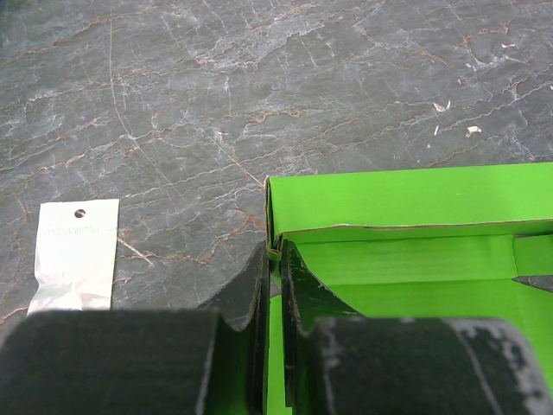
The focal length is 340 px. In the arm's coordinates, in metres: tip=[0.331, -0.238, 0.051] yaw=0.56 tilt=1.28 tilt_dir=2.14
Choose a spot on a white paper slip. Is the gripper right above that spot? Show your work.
White paper slip: at (78, 231)
Where the gripper would land: (276, 252)
Gap right in the image ≈ -0.120 m
Gap up in the image ≈ 0.026 m
Image right, in the arm's axes = (cos(yaw), sin(yaw)) = (cos(0.56), sin(0.56)) = (0.847, 0.531)
Image up, in the arm's axes = (-sin(yaw), cos(yaw)) = (-0.531, 0.847)
Move = gap right × image right + gap up × image up = -0.120 × (0.847, 0.531) + 0.026 × (-0.531, 0.847) = (-0.115, -0.042) m
Target = tip + move = (0.331, -0.238) + (-0.115, -0.042) = (0.216, -0.280) m
Length of the move = √((-0.115)² + (-0.042)²) = 0.122 m
Lined up (within 0.02 m)? 0.122 ≥ 0.02, so no
